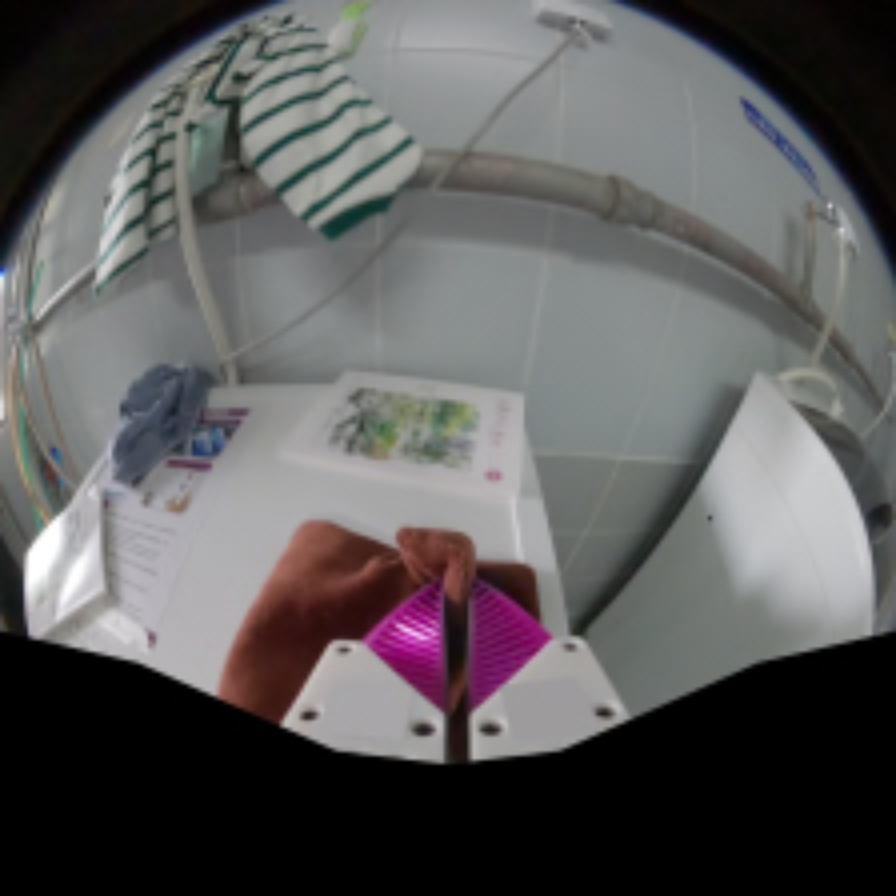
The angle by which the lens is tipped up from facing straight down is 50°.
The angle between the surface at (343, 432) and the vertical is 85°.
